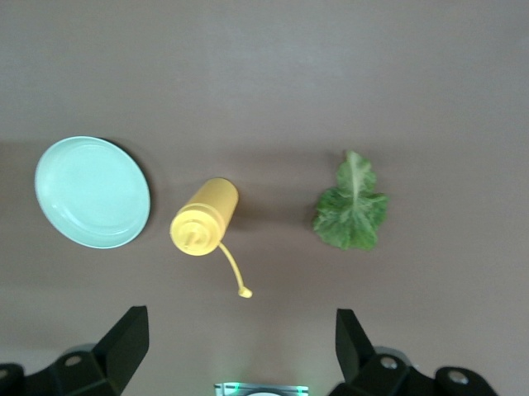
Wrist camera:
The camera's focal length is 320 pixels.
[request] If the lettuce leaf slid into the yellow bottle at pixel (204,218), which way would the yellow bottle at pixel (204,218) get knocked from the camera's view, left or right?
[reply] Left
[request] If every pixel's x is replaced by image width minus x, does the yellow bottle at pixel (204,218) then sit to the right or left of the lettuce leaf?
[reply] Right
